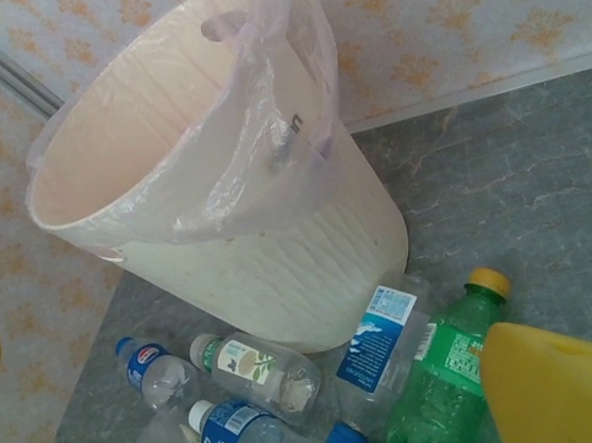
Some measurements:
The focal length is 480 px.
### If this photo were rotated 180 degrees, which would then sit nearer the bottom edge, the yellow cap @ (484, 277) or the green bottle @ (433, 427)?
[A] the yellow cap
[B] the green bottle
A

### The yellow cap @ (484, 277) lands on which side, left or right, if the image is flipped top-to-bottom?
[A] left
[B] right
B

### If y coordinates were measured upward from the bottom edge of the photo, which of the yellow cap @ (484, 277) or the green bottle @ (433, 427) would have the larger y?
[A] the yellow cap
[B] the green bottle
A

